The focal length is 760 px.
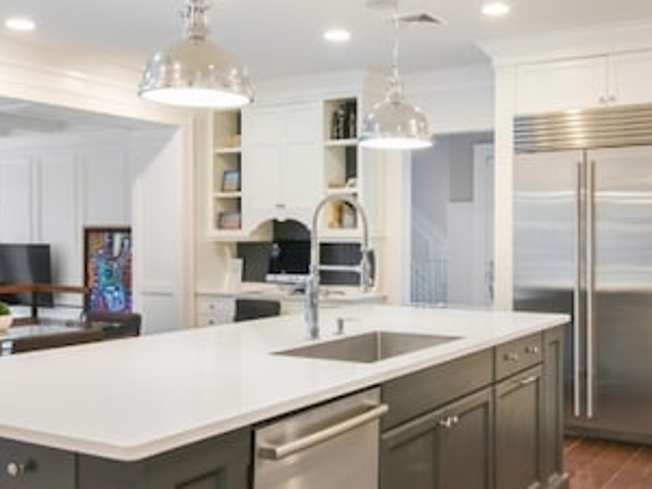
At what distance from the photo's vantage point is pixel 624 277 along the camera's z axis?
4.50m

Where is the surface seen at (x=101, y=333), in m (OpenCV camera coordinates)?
(-1.31, 0.53, 4.60)

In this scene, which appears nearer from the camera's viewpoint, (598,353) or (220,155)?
(598,353)

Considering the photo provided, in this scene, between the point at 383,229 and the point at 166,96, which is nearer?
the point at 166,96

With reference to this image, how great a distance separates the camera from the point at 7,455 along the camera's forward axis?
1.71 metres

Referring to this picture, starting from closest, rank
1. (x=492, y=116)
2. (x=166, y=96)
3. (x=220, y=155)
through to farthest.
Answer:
(x=166, y=96) < (x=492, y=116) < (x=220, y=155)

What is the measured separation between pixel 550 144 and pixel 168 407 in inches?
144

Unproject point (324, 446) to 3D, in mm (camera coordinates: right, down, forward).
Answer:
(1, 516, 1950)

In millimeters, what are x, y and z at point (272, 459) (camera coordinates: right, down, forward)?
(-119, 495, 1764)

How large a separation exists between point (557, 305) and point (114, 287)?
187 inches

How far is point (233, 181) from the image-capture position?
6.63 m

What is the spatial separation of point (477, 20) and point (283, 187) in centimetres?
226

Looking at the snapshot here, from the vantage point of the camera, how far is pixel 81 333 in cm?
447

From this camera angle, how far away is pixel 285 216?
615cm

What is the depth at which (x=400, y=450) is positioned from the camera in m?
2.29

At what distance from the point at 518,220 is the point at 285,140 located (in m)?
2.12

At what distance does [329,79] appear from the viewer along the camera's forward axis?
594 centimetres

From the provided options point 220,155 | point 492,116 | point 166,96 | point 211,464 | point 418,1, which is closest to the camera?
point 211,464

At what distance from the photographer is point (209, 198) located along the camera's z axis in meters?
6.64

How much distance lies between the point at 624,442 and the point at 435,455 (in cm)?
265

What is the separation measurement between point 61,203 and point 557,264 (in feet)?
18.2

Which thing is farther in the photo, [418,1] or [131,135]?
[131,135]

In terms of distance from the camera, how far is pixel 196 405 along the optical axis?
5.83 feet
